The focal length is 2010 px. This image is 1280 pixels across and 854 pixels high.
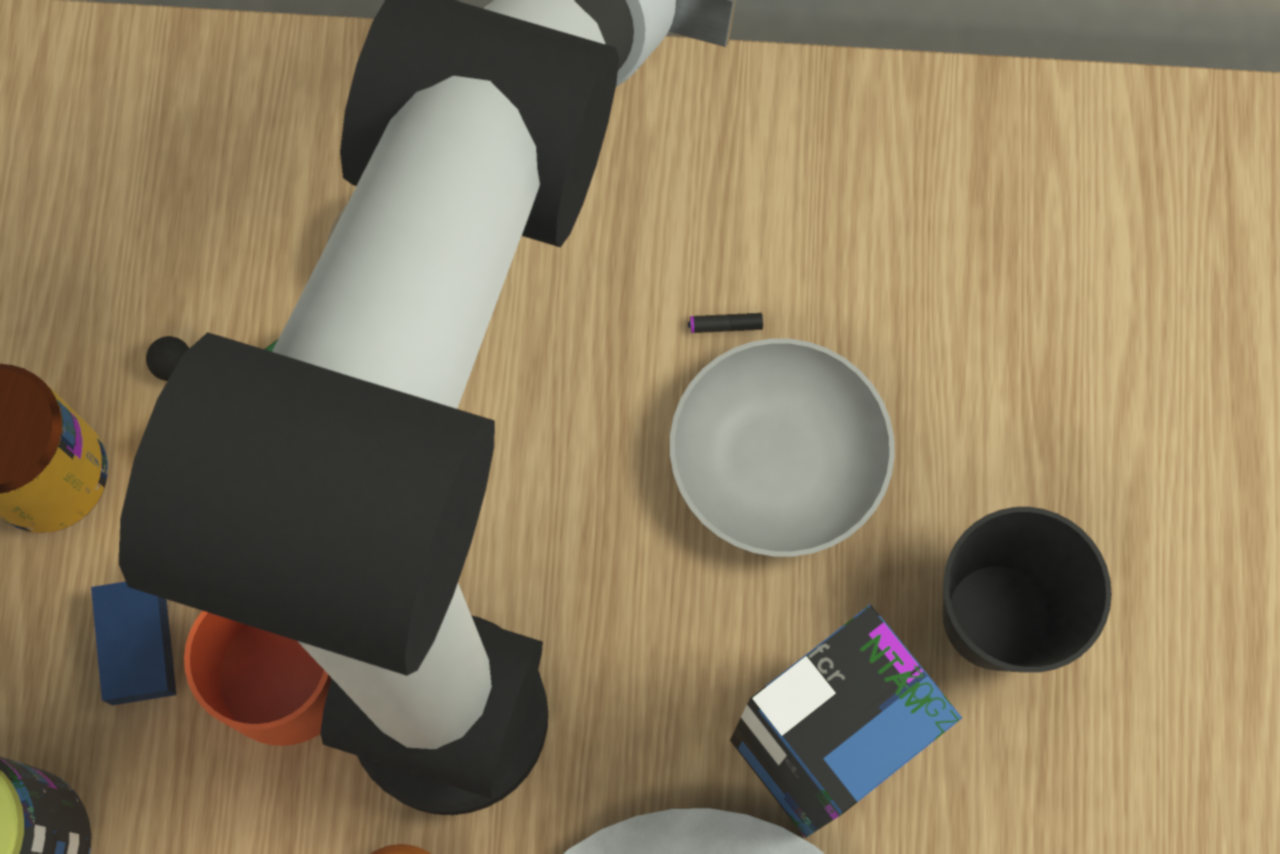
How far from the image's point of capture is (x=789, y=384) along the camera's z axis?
1204 millimetres

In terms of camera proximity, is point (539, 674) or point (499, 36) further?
point (539, 674)

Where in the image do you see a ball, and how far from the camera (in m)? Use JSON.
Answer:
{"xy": [165, 356], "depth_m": 1.189}

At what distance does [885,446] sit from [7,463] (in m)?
0.493

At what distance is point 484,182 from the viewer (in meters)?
0.746

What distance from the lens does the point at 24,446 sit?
1.089 meters

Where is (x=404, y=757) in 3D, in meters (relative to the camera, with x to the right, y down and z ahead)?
(-0.120, 0.168, 1.025)

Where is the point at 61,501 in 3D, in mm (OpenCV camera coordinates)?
(-329, 42, 1142)

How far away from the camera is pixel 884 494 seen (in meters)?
1.160

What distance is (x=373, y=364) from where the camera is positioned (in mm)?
645

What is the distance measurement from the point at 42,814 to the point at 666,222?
1.648ft

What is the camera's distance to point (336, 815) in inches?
45.21

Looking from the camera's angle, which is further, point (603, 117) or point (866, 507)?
point (866, 507)

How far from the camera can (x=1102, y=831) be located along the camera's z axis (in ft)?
3.769

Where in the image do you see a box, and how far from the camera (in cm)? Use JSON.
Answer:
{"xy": [841, 721], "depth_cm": 96.4}

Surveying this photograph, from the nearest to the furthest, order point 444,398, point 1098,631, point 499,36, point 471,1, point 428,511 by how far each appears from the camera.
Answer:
1. point 428,511
2. point 444,398
3. point 499,36
4. point 1098,631
5. point 471,1

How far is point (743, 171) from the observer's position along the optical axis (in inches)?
49.19

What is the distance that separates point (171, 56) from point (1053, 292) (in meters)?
0.570

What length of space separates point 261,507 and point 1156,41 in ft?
2.976
